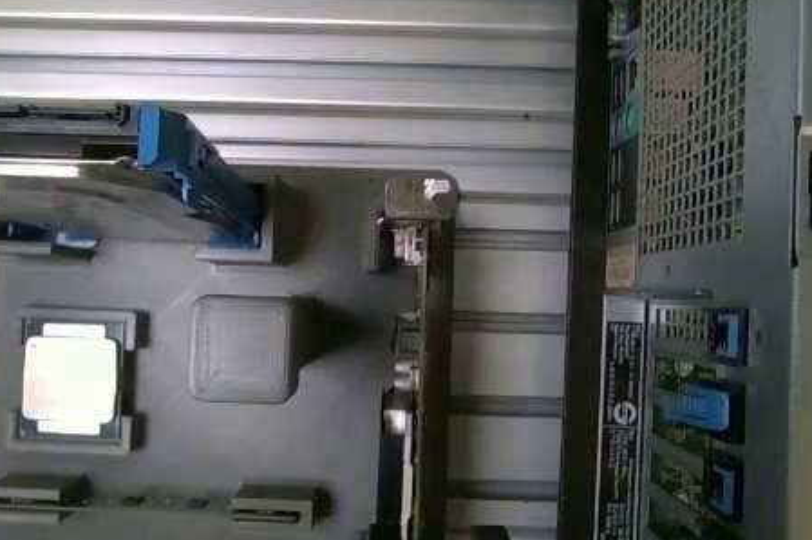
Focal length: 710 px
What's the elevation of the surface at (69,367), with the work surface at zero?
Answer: It's 2.2 cm up.
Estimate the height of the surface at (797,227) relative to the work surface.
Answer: Its height is 17.2 cm.
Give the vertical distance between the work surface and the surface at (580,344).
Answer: It's 1.8 cm up.
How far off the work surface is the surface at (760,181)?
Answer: It's 15.6 cm up.
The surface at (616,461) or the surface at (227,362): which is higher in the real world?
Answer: It's the surface at (227,362).
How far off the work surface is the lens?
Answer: The camera is at 34.0 cm.
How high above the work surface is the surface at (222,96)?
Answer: Its height is 0.0 cm.
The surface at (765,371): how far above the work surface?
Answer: It's 16.1 cm up.
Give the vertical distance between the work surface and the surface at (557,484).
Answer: Its height is 0.0 cm.
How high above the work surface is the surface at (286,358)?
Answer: It's 14.7 cm up.
